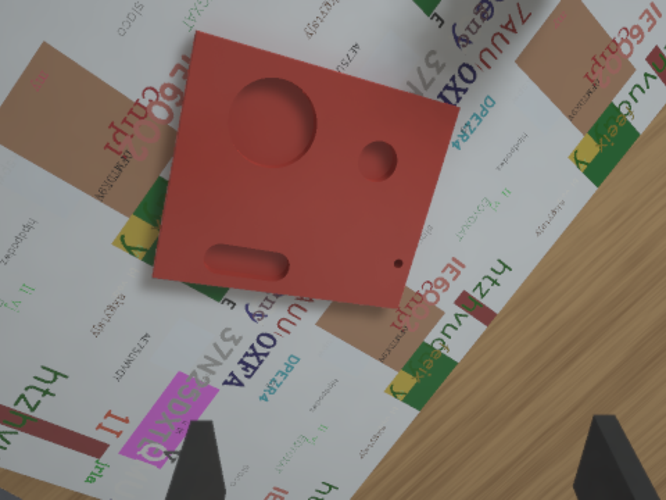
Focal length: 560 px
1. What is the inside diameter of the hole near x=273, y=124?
41 millimeters
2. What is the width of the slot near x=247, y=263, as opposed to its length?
16 millimeters
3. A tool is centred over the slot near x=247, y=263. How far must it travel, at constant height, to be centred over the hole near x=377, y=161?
81 millimeters
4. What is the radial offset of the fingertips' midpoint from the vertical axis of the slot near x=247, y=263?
23 millimeters
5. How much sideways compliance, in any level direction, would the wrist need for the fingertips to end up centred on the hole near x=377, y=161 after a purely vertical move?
59 millimeters
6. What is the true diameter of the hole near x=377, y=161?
21 millimeters
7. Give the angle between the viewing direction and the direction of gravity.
25 degrees
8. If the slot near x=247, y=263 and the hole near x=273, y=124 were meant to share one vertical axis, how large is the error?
68 millimeters
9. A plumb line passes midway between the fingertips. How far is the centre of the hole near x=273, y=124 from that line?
49 millimeters
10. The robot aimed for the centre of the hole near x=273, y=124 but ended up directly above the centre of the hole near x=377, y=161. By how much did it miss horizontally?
55 millimeters
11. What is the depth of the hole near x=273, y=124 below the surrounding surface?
7 millimeters
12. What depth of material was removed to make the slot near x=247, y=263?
6 millimeters
